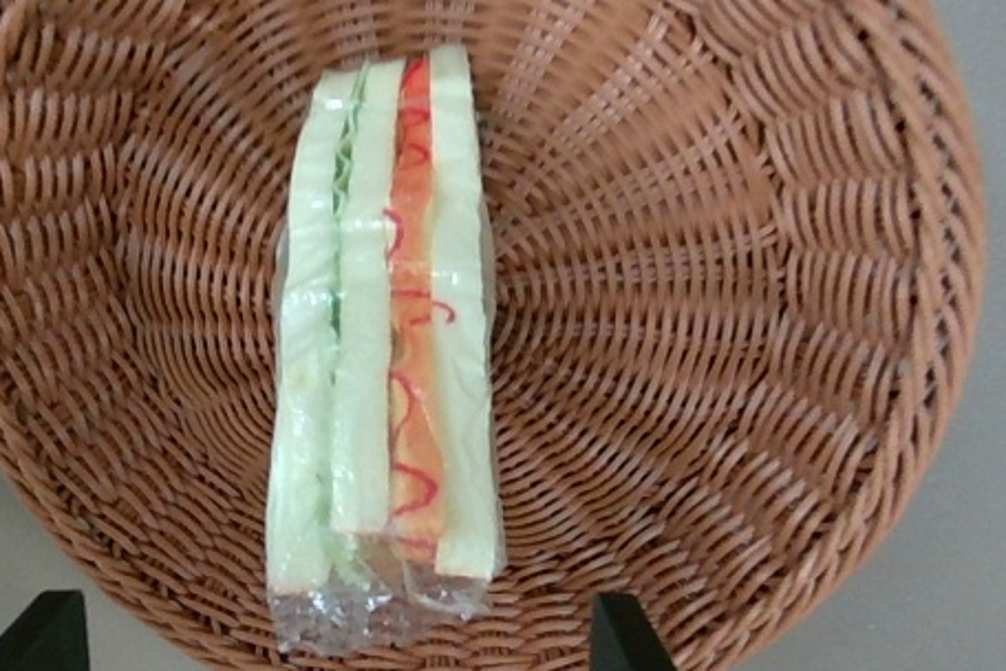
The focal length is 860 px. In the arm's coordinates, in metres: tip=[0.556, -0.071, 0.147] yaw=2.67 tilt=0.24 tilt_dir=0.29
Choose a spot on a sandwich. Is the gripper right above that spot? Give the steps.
Sandwich: pixel (378, 389)
Spot straight below the gripper: (360, 569)
Error right in the picture ~ -0.001 m
Error up in the picture ~ 0.029 m
Picture right, in the arm's axes = (cos(yaw), sin(yaw)) = (cos(2.67), sin(2.67)) = (-0.891, 0.454)
Picture up, in the arm's axes = (-sin(yaw), cos(yaw)) = (-0.454, -0.891)
Move = error right * picture right + error up * picture up = -0.001 * (-0.891, 0.454) + 0.029 * (-0.454, -0.891) = (-0.012, -0.026) m
Goal = tip + move = (0.556, -0.071) + (-0.012, -0.026) = (0.544, -0.097) m
Distance to move = sqrt((-0.012)**2 + (-0.026)**2) = 0.029 m
Lined up (within 0.02 m)? 0.029 >= 0.02, so no
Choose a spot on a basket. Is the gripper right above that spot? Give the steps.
Basket: pixel (735, 232)
Spot straight below the gripper: (360, 569)
Error right in the picture ~ 0.090 m
Error up in the picture ~ 0.047 m
Picture right, in the arm's axes = (cos(yaw), sin(yaw)) = (cos(2.67), sin(2.67)) = (-0.891, 0.454)
Picture up, in the arm's axes = (-sin(yaw), cos(yaw)) = (-0.454, -0.891)
Move = error right * picture right + error up * picture up = 0.090 * (-0.891, 0.454) + 0.047 * (-0.454, -0.891) = (-0.102, -0.001) m
Goal = tip + move = (0.556, -0.071) + (-0.102, -0.001) = (0.454, -0.072) m
Distance to move = sqrt((-0.102)**2 + (-0.001)**2) = 0.102 m
Lined up (within 0.02 m)? 0.102 >= 0.02, so no
